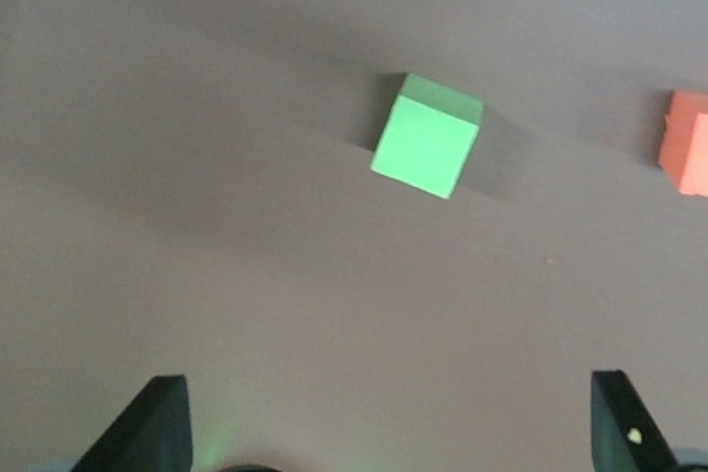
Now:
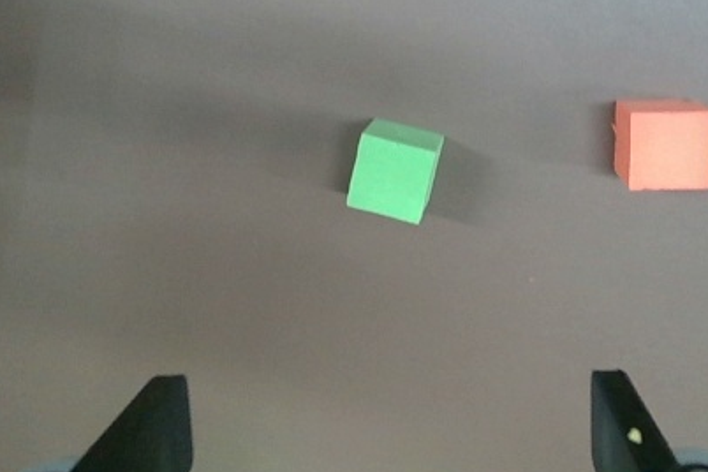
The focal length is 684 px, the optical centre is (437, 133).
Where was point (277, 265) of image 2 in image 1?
[281, 213]
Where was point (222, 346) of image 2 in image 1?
[212, 287]
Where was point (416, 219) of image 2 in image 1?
[445, 193]
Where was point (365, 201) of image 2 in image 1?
[392, 168]
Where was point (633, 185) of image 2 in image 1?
[684, 189]
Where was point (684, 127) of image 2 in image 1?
out of view
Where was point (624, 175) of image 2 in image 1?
[674, 174]
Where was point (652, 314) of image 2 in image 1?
[668, 310]
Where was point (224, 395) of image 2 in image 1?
[209, 335]
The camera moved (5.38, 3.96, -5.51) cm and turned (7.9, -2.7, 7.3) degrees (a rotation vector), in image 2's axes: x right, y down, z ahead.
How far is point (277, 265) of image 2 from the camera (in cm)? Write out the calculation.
Same point in image 1: (281, 213)
Lens distortion: small
With the camera's turn undone = (281, 213) rotated by (-7.9, 2.7, -7.3) degrees = (328, 327)
Parallax in y = 327 − 265 = 62 px
Pixels from centre = 327 − 133 = 194 px
Depth = (focal length × move down − pixels from centre × move ahead) ÷ parallax = (684 × 3.96 − 194 × (-5.51)) ÷ 62 = (2708.64 − (-1068.94)) ÷ 62 = 3777.58 ÷ 62 = 60.9 cm
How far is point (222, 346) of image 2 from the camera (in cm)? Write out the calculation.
Same point in image 1: (212, 287)
Lens distortion: small
With the camera's turn undone = (212, 287) rotated by (-7.9, 2.7, -7.3) degrees = (266, 413)
Parallax in y = 413 − 346 = 67 px
Pixels from centre = 413 − 133 = 280 px
Depth = (focal length × move down − pixels from centre × move ahead) ÷ parallax = (684 × 3.96 − 280 × (-5.51)) ÷ 67 = (2708.64 − (-1542.8)) ÷ 67 = 4251.44 ÷ 67 = 63.5 cm
